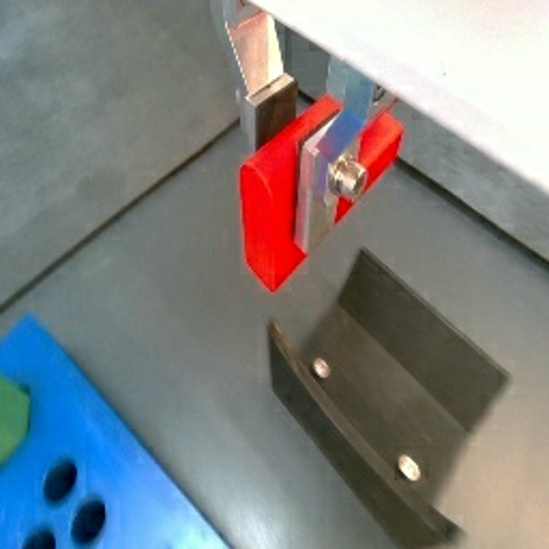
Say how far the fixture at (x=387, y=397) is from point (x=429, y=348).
Roughly 4.1 centimetres
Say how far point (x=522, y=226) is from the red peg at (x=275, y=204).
Roughly 27.8 centimetres
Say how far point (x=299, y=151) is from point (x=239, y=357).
Roughly 17.0 centimetres
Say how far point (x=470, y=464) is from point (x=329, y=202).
Roughly 19.6 centimetres
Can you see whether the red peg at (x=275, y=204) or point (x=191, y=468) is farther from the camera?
Point (x=191, y=468)
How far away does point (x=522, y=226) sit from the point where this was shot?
Roughly 29.5 centimetres
